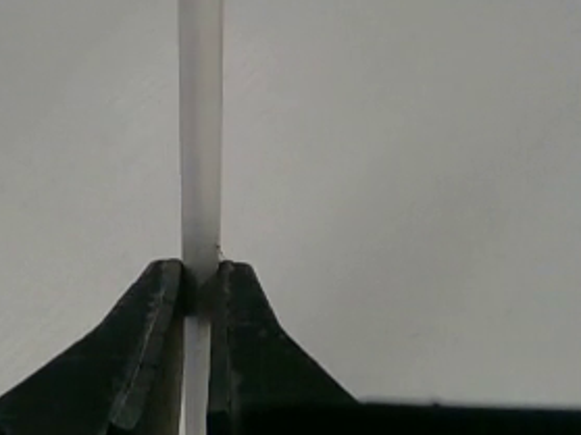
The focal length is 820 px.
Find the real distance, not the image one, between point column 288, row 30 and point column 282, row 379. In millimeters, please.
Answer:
322 mm
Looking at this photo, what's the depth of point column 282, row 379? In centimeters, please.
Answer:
9.2 cm
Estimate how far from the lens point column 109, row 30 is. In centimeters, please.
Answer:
36.4 cm
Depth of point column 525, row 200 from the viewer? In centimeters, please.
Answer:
43.7 cm
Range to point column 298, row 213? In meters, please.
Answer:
0.391 m
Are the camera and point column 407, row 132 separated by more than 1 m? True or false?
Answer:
False
